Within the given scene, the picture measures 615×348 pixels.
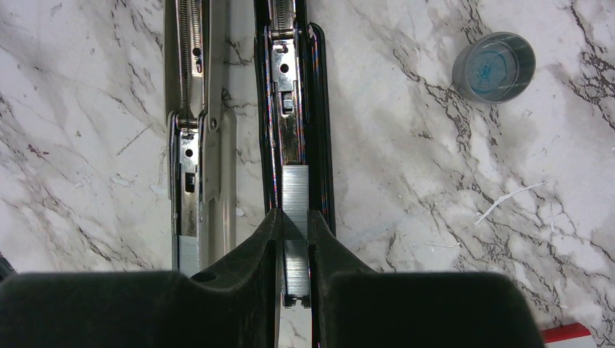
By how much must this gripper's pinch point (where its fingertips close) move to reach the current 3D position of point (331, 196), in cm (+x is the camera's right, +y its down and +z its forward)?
(1.8, -0.8, 2.4)

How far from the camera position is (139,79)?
182 millimetres

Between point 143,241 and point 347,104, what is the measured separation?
15.7cm

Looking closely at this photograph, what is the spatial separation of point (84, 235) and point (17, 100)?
9.4 cm

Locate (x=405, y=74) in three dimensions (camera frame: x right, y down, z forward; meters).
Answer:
(0.051, -0.054, 0.166)

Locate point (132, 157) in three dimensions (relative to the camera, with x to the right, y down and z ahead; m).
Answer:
(-0.109, -0.011, 0.193)

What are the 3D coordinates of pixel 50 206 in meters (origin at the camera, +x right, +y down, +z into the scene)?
(-0.173, 0.020, 0.207)

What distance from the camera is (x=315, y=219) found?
126 millimetres

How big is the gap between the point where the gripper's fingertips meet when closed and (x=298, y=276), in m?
0.03

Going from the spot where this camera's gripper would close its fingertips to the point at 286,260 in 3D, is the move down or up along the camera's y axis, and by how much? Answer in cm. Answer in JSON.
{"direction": "down", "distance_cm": 2.1}

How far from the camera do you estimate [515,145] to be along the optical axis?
0.550ft

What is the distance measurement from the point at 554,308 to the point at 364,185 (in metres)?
0.14

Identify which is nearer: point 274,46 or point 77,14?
point 274,46

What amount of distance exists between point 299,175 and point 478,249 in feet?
0.39

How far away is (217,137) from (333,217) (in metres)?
0.08

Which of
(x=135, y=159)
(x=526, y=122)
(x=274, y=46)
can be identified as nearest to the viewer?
(x=274, y=46)

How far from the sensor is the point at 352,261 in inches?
3.34

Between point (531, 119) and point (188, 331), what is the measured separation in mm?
188

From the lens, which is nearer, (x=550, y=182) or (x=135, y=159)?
(x=550, y=182)

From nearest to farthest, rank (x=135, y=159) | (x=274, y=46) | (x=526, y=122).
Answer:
(x=274, y=46) < (x=526, y=122) < (x=135, y=159)

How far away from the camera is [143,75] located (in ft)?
0.59

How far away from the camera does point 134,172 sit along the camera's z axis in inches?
7.69

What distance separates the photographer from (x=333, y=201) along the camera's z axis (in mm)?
176

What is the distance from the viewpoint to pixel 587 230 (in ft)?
0.57

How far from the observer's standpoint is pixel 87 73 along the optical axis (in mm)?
184

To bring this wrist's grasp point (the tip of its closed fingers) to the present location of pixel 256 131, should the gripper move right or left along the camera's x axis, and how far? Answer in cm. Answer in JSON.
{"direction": "left", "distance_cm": 2.5}

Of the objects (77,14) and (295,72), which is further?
(77,14)
